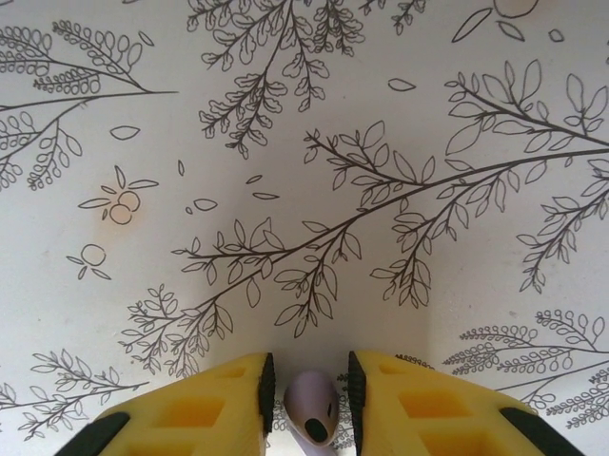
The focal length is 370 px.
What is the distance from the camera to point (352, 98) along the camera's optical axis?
79 mm

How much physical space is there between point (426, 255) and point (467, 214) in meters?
0.013

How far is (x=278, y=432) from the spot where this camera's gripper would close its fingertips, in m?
0.021

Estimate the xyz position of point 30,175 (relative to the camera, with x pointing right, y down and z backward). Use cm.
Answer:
(-6.4, -1.2, -8.5)

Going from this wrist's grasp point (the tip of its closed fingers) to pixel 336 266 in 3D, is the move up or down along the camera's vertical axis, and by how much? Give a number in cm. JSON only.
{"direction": "up", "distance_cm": 2.7}

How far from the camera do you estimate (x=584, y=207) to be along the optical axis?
82 millimetres

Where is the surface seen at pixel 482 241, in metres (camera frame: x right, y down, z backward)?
(0.040, 0.003, -0.084)

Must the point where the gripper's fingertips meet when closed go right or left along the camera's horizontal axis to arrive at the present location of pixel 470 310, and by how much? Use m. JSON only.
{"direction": "right", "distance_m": 0.038}

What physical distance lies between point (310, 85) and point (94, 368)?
0.089 m

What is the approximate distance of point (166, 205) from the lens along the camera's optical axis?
0.085 meters

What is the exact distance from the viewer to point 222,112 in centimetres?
8.0

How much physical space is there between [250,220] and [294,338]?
0.103 ft

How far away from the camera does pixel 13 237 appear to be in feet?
0.290

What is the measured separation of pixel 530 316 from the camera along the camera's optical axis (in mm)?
88

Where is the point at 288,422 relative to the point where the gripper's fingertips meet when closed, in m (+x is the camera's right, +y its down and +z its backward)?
(-0.006, 0.016, -0.004)

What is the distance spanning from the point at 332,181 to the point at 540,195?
0.046m

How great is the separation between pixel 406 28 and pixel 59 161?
0.082 meters

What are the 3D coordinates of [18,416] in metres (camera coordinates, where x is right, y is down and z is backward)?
(-0.078, 0.051, -0.100)

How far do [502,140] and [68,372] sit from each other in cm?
12.0

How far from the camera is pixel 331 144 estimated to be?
8.1cm

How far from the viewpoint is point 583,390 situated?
92mm

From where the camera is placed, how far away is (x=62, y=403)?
3.87 inches
